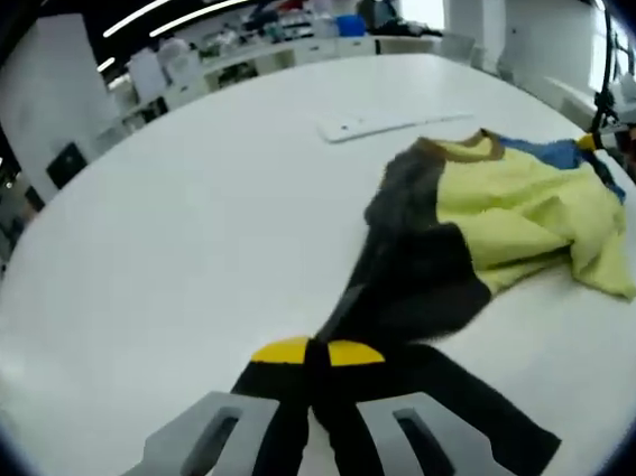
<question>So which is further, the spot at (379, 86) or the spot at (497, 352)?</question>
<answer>spot at (379, 86)</answer>
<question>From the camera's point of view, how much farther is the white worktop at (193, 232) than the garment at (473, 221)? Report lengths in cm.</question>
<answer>7.2</answer>
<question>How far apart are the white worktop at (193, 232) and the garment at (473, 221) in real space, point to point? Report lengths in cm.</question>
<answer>23.7</answer>
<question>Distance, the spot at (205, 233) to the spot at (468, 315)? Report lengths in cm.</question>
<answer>22.0</answer>
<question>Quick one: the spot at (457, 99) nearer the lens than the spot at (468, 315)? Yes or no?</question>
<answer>No</answer>
